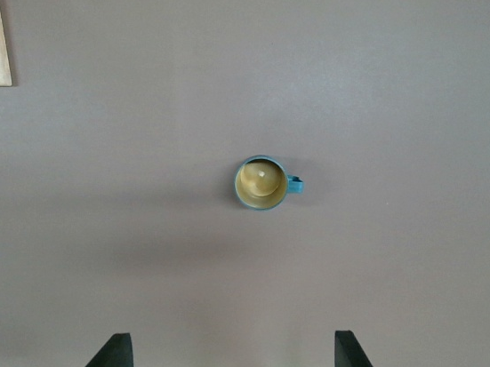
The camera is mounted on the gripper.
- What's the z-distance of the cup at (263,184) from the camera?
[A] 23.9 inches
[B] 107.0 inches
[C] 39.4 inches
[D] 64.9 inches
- A
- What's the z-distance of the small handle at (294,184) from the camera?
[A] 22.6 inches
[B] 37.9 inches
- A
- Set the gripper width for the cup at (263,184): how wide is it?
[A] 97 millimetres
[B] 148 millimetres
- A
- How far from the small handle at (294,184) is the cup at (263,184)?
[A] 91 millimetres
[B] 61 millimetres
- B
